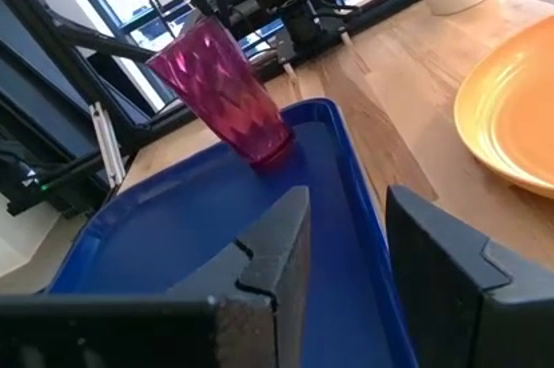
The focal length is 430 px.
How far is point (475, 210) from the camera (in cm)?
30.0
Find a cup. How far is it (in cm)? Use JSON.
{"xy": [200, 66], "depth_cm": 41.7}
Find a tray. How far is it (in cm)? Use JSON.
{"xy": [167, 223], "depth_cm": 50.0}
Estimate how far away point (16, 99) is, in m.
2.569
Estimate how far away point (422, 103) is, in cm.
45.0
